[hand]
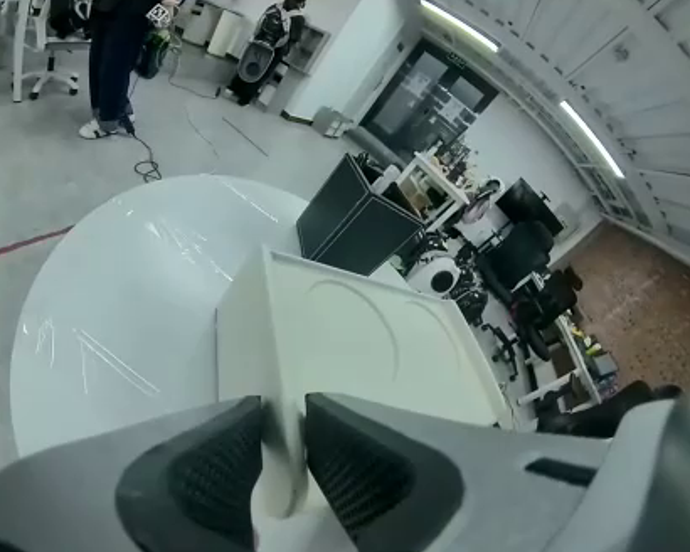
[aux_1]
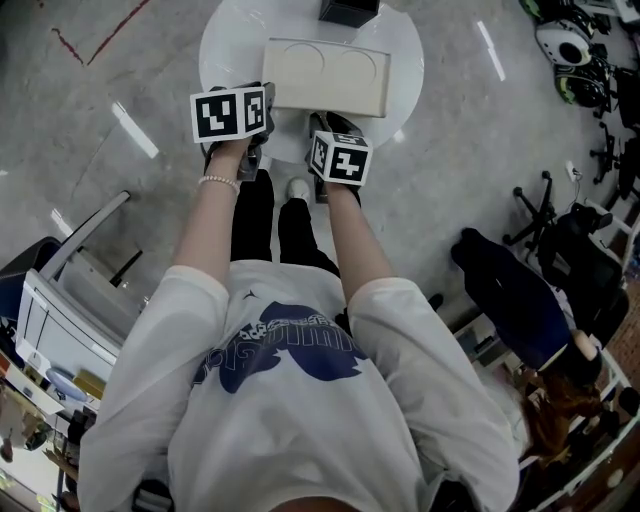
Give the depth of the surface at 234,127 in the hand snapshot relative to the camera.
Roughly 2087 mm.

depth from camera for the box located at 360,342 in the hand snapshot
It's 178 mm away.

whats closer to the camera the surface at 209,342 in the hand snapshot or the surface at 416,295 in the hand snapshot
The surface at 209,342 in the hand snapshot is nearer.

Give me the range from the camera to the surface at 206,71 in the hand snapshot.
2455 mm.

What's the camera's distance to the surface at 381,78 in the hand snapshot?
4424 mm, roughly.

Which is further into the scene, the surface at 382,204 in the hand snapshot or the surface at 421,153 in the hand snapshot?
the surface at 421,153 in the hand snapshot

